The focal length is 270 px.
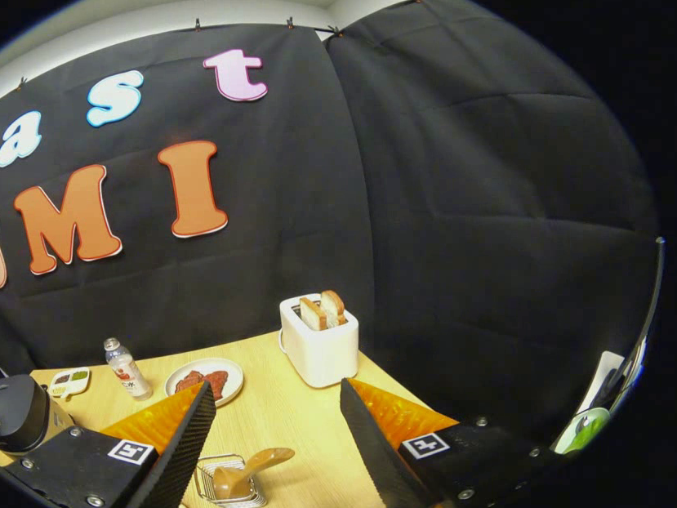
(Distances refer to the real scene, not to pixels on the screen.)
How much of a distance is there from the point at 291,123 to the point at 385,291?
27.19 inches

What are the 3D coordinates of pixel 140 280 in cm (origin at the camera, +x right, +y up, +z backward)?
(-55.6, -8.1, -58.1)

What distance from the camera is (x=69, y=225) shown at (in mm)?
430

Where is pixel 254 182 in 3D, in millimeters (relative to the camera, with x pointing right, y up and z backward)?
(-234, 240, -705)

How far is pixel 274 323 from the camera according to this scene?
2.697ft

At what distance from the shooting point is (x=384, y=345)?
918mm

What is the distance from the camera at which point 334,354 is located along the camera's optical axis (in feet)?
1.575

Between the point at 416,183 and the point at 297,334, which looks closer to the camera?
the point at 297,334

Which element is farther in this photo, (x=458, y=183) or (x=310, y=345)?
(x=458, y=183)

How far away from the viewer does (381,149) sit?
776 millimetres

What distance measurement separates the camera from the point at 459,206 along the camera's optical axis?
24.99 inches

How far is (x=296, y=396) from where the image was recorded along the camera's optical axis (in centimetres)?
47.6

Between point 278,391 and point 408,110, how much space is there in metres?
0.913

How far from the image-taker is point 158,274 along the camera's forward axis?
609mm

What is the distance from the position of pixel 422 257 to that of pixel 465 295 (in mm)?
181

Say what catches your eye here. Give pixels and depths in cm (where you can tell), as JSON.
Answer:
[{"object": "small square wire basket", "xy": [229, 486]}, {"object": "light wooden desk", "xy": [301, 409], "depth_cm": 43.6}]

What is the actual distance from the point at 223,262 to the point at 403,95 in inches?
31.74

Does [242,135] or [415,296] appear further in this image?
[415,296]
